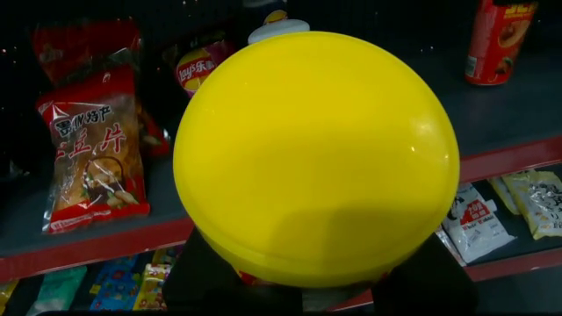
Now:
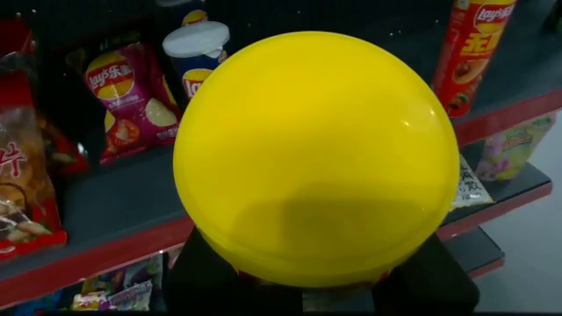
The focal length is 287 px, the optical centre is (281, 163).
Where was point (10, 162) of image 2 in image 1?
[114, 140]
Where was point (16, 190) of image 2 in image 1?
[116, 163]
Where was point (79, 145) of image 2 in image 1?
[164, 130]
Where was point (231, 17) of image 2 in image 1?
[308, 16]
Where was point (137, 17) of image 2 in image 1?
[223, 17]
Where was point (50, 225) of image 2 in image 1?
[138, 196]
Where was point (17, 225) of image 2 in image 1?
[114, 192]
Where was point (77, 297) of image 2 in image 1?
[148, 266]
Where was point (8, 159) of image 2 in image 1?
[112, 137]
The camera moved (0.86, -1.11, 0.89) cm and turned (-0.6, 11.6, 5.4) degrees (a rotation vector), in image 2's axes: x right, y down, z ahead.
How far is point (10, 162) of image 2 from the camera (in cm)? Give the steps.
Match in image 1: (114, 140)
Lens distortion: small
Without the rotation = (114, 140) rotated by (0.6, -11.6, -5.4) degrees = (22, 154)
Parallax in x = 22 - 10 = 12 px
Pixels from centre = 22 - 281 = -259 px
Depth = (focal length * move right - pixels from centre * move ahead) / parallax = (287 * 0.86 - (-259) * 0.89) / 12 = (246.82 - (-230.51)) / 12 = 477.33 / 12 = 39.8 cm
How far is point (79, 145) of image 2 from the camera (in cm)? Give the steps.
Match in image 1: (164, 130)
Lens distortion: small
Without the rotation = (164, 130) rotated by (0.6, -11.6, -5.4) degrees = (86, 138)
Parallax in x = 86 - 79 = 7 px, too small to triangulate
Depth by eye ~ 50.2 cm
